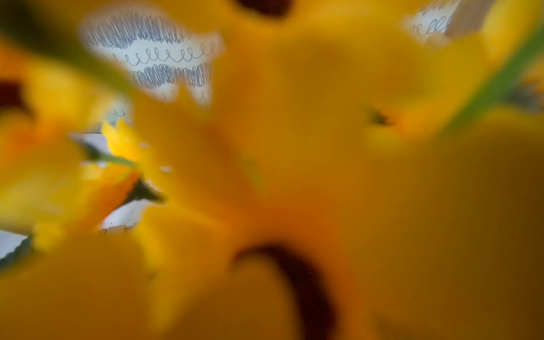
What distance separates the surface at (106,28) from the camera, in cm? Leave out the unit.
23.7
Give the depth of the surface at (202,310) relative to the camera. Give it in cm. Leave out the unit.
6.7
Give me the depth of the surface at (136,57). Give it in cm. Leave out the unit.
26.4
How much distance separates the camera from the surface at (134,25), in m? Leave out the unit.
0.231
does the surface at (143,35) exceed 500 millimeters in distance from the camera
no
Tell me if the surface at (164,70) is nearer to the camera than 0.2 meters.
no
